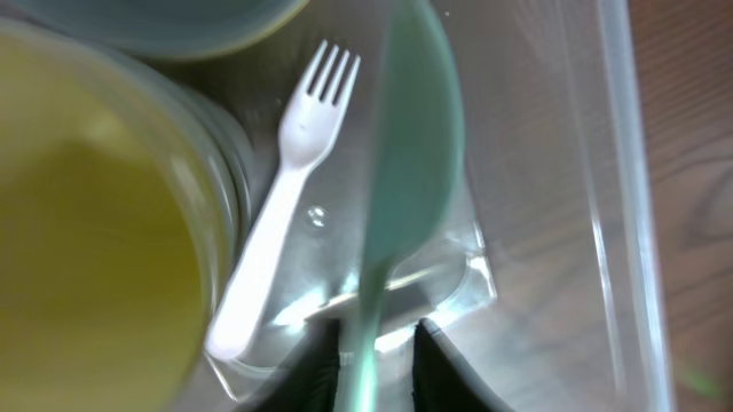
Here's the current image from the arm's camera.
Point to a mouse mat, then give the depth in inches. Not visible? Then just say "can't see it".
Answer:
can't see it
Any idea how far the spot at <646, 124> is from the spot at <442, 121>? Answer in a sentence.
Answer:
I get 4.9 inches.
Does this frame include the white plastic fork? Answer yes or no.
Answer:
yes
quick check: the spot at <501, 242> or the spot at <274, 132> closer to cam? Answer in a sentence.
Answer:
The spot at <274, 132> is the nearer one.
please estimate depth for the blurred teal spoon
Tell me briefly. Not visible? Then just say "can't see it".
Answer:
Close to 7.4 inches.
